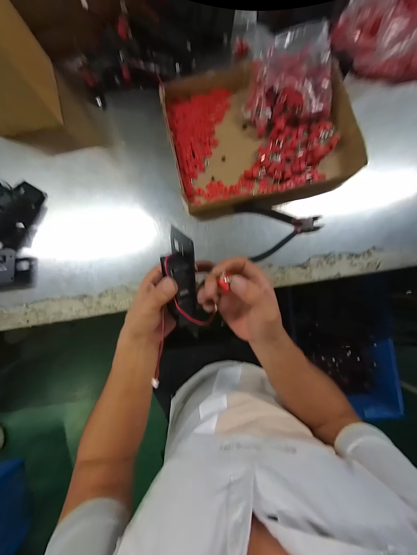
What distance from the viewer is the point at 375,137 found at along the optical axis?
17.23 inches

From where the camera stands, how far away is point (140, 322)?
242 mm

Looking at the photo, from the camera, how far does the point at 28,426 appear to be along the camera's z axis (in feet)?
3.710

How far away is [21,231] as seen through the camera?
34.7 cm

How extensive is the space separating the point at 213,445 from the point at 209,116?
1.725ft

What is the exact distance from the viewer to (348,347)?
2.983 feet

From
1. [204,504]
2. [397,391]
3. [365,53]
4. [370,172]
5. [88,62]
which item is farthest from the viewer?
[397,391]

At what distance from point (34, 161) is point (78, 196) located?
10.3 cm

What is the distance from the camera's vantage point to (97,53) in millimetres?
360

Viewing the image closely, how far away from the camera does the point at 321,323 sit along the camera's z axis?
0.905 meters

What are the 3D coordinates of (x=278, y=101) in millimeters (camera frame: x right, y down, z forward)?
(118, -298, 333)

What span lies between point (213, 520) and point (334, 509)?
0.343 ft

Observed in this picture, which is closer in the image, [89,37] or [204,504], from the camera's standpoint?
[204,504]

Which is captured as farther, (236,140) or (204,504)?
(236,140)

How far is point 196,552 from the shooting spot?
15.5 cm

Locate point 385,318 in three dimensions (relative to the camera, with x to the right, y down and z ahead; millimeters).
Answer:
(718, 167, 796)

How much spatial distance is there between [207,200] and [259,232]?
0.350 feet

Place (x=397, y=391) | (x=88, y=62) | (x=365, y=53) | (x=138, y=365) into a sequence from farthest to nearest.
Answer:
(x=397, y=391) → (x=88, y=62) → (x=365, y=53) → (x=138, y=365)

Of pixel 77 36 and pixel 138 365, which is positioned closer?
pixel 138 365

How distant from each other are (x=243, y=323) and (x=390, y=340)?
34.62 inches

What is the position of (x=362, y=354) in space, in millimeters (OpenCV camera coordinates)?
(693, 347, 883)

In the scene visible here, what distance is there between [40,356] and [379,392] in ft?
5.868

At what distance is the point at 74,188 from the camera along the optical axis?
0.368m
